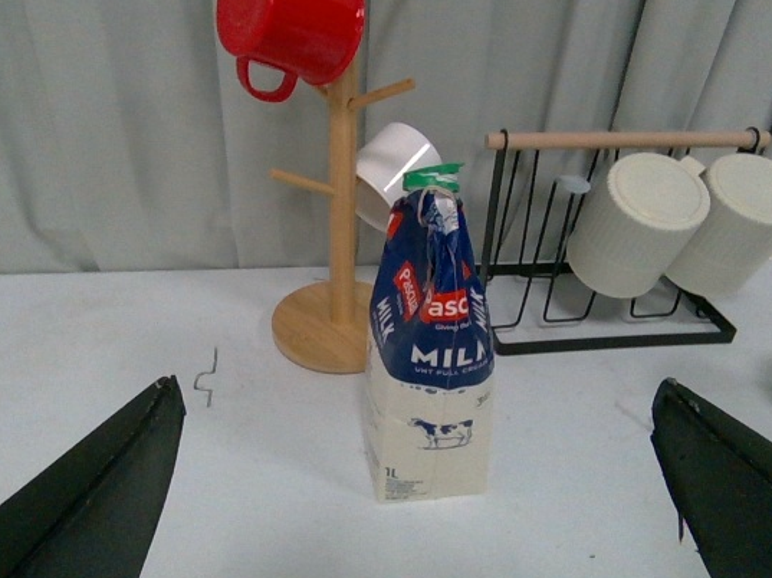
In the camera image, which way does the gripper travel when it goes straight from the red mug over to the cup: right or left?
right
If a person looks straight into the lens, is the cup on their left side relative to the red mug?
yes
Is it correct to say that the red mug sits farther from the camera than the wooden mug tree?
no
Compared with the wooden mug tree, does the red mug need the focus ring turned more toward minimum focus?
yes
If you spun the picture half a turn, which of the red mug or the cup would sit lower in the frame?
the red mug
